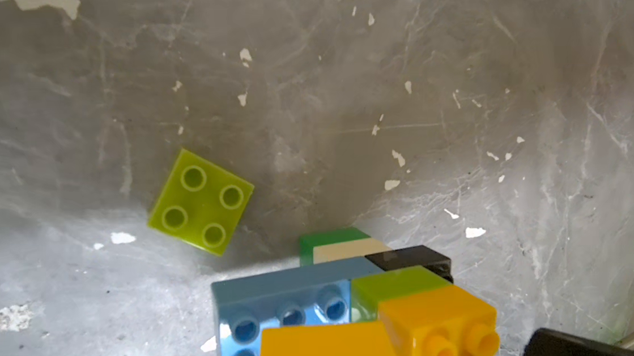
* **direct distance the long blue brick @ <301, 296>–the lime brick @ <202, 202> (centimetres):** 5.3
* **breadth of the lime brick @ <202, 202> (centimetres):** 3.1
